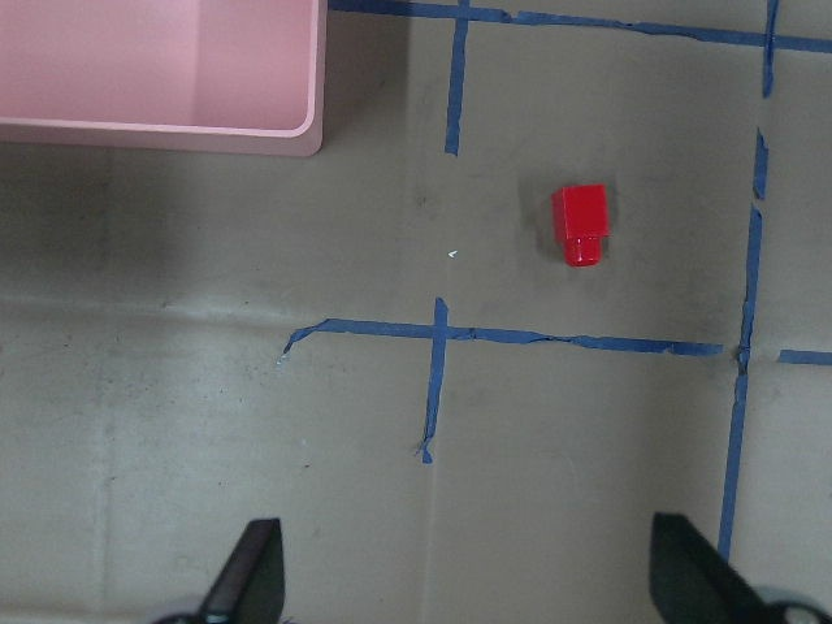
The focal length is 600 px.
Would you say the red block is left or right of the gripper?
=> right
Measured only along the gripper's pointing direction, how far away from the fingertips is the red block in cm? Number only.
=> 27.9
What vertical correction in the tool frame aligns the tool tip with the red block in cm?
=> up: 9.1
